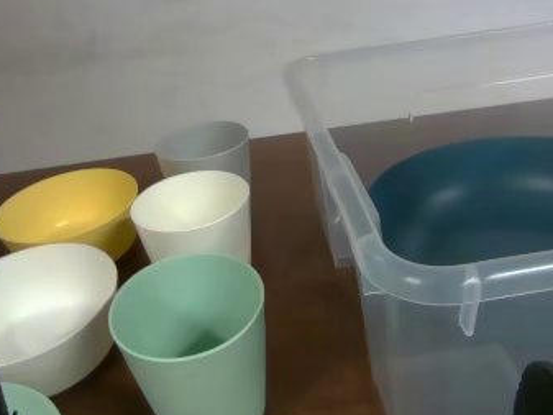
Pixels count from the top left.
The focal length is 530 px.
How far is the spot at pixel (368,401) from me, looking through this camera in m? I'd estimate 0.285 metres.
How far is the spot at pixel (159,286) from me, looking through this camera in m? I'd estimate 0.280 metres.
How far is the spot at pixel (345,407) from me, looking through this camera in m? I'd estimate 0.284 metres.
